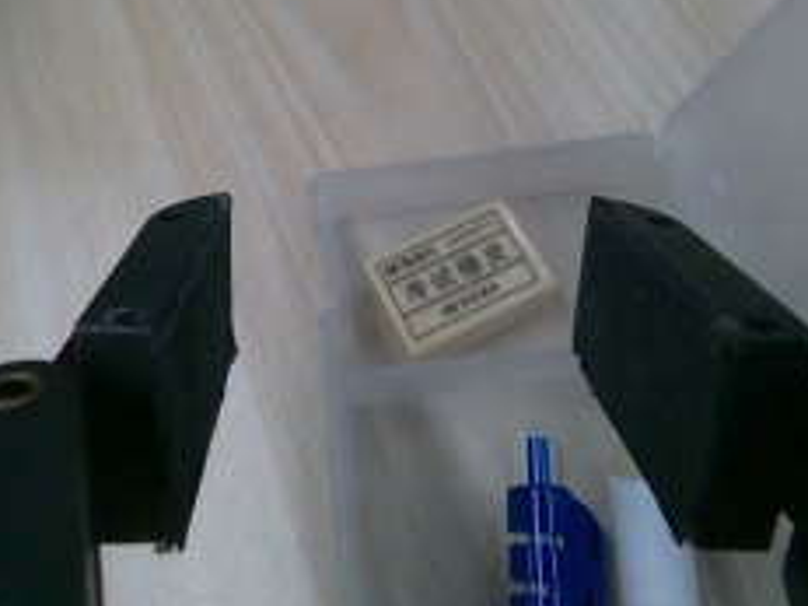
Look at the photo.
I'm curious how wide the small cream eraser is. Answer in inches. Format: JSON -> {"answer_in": 0.8}
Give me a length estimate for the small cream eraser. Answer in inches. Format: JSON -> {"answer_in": 1.2}
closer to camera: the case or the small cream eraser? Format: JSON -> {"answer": "small cream eraser"}
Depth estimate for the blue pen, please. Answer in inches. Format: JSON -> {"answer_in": 5.2}
